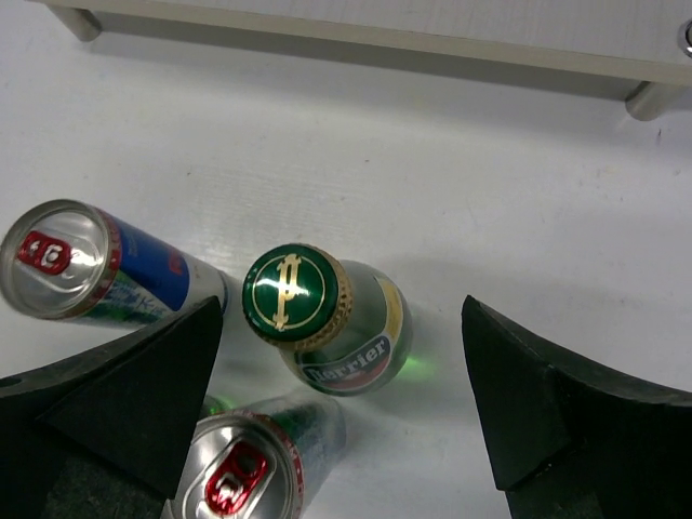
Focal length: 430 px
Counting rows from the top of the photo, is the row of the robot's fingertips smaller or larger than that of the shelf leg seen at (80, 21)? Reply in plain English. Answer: The row number is larger for the robot's fingertips.
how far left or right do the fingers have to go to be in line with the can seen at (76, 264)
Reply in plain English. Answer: Compared with the fingertips, the can seen at (76, 264) sits off to the side by 11.1 centimeters to the left.
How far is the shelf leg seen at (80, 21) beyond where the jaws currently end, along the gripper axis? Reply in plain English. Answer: The shelf leg seen at (80, 21) lies ahead of the gripper tips, along the gripper axis, by 29.7 centimeters.
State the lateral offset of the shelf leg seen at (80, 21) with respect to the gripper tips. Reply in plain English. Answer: The lateral move that lines the hand up with the shelf leg seen at (80, 21) is 22.8 centimeters to the left.
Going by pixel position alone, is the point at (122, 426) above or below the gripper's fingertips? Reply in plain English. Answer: The point at (122, 426) appears below the gripper's fingertips in the photo.
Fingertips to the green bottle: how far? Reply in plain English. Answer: Measured at the fingertips, my distance to the green bottle is 4.4 centimeters.
